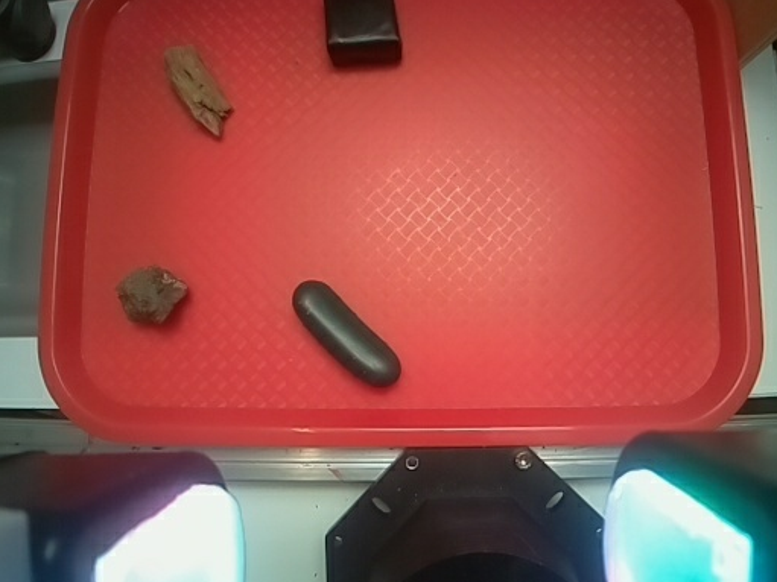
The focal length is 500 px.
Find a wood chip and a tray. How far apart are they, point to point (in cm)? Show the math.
Wood chip: at (198, 87), depth ≈ 30.1 cm
Tray: at (400, 418), depth ≈ 28.1 cm
Difference across the image ≈ 23.3 cm
Depth difference = 30.1 - 28.1 = 2.0 cm
Total distance = √(difference across the image² + depth difference²) = √(23.3² + 2.0²) = 23.4 cm
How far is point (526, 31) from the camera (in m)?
0.309
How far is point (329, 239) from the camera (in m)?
0.298
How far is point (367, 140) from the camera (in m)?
0.304
